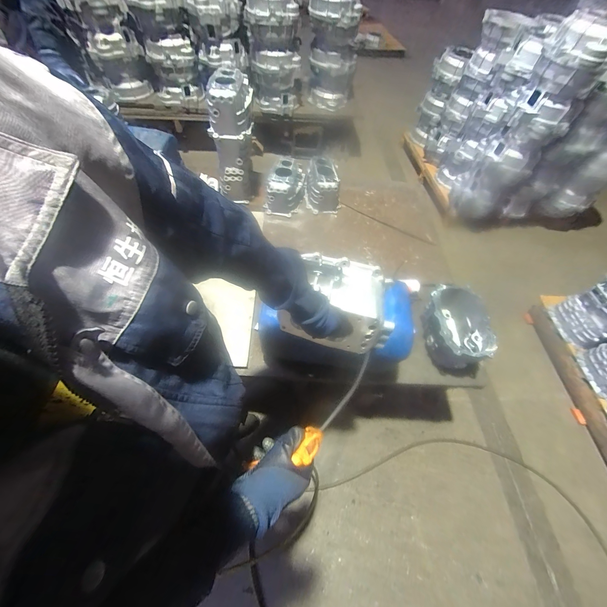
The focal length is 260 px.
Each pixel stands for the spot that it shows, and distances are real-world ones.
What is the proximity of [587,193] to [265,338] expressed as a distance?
247.7cm

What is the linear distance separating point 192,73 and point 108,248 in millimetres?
2540

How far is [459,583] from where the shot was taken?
1044 millimetres

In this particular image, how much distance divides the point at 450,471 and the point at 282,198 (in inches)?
60.47

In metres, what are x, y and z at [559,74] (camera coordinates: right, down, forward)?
(1.299, -1.161, 1.333)

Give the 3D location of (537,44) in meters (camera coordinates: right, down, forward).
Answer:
(1.268, -1.404, 1.426)

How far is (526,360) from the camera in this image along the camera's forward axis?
169.1 centimetres

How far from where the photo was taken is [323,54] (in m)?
2.057

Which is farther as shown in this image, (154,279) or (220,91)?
(220,91)

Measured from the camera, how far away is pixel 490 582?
3.492ft

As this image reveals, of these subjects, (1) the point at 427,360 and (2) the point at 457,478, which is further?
(2) the point at 457,478

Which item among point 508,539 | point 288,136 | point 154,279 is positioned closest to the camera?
point 154,279

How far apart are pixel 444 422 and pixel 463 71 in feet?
8.398

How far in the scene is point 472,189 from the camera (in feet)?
7.377

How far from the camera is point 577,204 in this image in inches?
77.65

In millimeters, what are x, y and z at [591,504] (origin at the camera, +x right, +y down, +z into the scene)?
(1358, 950, 1241)

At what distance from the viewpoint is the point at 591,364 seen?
1.428 meters

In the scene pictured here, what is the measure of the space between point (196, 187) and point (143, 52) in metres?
2.476

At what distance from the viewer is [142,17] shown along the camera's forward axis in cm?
170.0

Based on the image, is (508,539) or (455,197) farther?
(455,197)

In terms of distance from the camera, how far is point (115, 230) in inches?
7.38

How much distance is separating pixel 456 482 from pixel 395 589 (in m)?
0.499

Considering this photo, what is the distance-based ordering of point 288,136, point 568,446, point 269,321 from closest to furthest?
point 269,321 < point 568,446 < point 288,136
